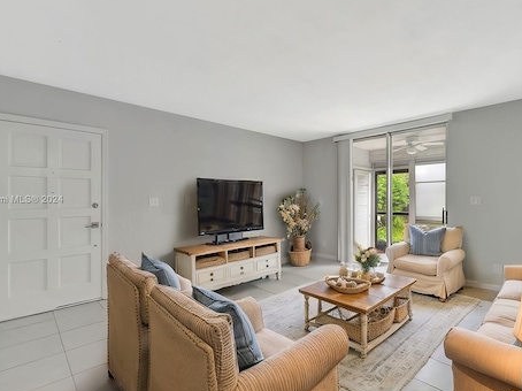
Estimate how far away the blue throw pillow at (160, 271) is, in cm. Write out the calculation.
Edge pixels: (140, 265), (180, 282)
Physical span ≈ 26.9 cm
Span in the image = √((180 - 140)² + (282 - 265)²) = 43 px
Focal length ≈ 290 px
Depth = focal length · physical span / span in the image = 290 · 26.9 / 43 = 181.4 cm
